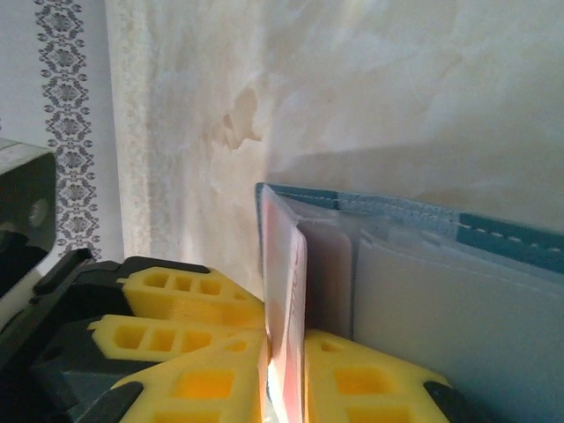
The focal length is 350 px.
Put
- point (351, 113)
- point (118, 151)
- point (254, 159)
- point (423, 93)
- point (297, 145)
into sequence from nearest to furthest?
point (423, 93), point (351, 113), point (297, 145), point (254, 159), point (118, 151)

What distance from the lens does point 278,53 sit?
0.14 meters

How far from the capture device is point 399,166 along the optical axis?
0.305 feet

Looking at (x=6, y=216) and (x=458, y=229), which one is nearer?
(x=458, y=229)

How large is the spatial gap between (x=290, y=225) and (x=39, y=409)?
4.05 inches

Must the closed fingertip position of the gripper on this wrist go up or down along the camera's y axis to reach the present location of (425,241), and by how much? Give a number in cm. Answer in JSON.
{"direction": "up", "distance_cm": 2.9}

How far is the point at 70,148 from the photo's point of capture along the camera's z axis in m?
0.62

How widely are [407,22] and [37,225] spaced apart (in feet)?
0.44

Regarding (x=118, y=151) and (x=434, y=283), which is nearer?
(x=434, y=283)

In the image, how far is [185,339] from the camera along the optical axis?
124 mm

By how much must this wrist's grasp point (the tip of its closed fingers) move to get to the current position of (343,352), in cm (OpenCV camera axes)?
(1.3, -0.5, -1.7)

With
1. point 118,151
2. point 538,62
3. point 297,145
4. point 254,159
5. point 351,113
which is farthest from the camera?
point 118,151

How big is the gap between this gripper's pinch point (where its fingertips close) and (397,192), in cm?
5.2

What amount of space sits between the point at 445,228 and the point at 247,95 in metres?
0.12

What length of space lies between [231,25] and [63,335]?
0.16 meters

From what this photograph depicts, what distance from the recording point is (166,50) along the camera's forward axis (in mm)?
280

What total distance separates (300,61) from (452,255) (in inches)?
3.48

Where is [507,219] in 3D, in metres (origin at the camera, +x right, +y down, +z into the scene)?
(0.046, 0.001, 0.070)

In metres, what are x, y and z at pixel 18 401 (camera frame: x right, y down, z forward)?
(-0.082, 0.057, 0.106)

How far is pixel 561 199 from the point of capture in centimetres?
6.2

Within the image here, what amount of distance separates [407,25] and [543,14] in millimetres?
31

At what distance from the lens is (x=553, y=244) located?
0.06 m

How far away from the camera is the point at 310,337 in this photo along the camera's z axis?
0.08 m

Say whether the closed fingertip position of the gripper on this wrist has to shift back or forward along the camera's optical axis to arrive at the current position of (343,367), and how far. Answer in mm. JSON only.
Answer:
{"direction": "back", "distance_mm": 23}

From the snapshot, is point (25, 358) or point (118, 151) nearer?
point (25, 358)

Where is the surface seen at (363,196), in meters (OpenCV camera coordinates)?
(0.024, -0.005, 0.104)

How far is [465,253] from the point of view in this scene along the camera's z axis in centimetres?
7.4
